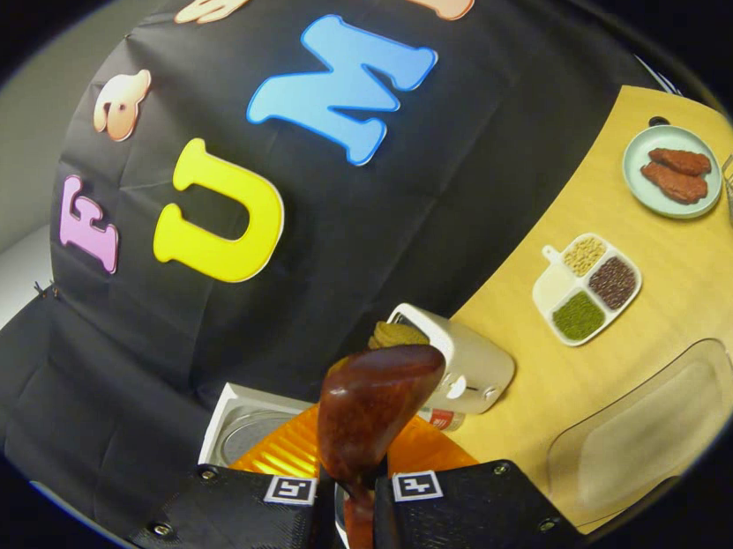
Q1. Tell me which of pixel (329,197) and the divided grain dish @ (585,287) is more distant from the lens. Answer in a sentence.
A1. It's pixel (329,197).

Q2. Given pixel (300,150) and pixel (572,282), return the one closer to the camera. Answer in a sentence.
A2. Pixel (572,282) is the nearer one.

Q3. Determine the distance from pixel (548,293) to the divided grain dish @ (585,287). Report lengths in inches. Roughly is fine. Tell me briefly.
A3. Approximately 3in.

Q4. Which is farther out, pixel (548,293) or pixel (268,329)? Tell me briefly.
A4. Pixel (268,329), by depth.

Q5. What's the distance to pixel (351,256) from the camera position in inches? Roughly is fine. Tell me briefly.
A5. Close to 24in.

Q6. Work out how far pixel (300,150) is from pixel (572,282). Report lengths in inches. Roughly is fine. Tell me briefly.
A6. Roughly 22in.

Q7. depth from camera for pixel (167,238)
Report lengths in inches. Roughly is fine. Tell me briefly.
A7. 22in from the camera.

